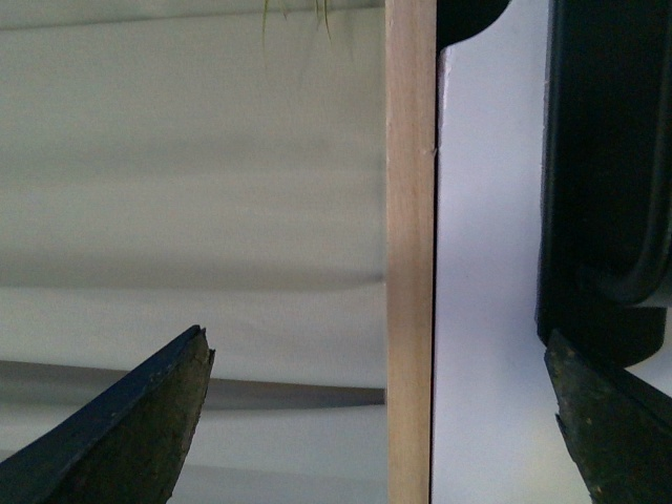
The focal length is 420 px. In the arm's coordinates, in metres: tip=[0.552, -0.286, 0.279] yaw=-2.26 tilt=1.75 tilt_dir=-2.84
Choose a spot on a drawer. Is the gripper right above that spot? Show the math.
Drawer: at (488, 273)
Going straight down, the gripper lands at: (423, 335)
Offset right in the image ≈ 0.001 m
Offset up in the image ≈ -0.015 m, ignoring height (the point only appears above the landing spot because of the viewpoint)
Image right, in the arm's axes = (cos(yaw), sin(yaw)) = (cos(-2.26), sin(-2.26)) = (-0.636, -0.772)
Image up, in the arm's axes = (-sin(yaw), cos(yaw)) = (0.772, -0.636)
Move = offset right × image right + offset up × image up = 0.001 × (-0.636, -0.772) + (-0.015) × (0.772, -0.636) = (-0.012, 0.009) m
Target = tip + move = (0.552, -0.286) + (-0.012, 0.009) = (0.540, -0.277) m
Length of the move = √((-0.012)² + 0.009²) = 0.015 m
Lined up (within 0.02 m)? 0.015 < 0.02, so yes
